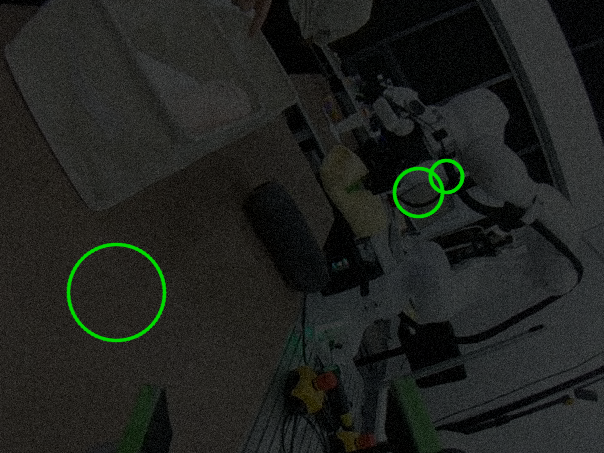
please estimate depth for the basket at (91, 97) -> About 36.3 centimetres.
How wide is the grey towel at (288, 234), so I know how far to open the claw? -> About 8.0 centimetres.
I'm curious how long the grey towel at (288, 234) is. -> About 20.9 centimetres.
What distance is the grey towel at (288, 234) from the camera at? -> About 72.7 centimetres.
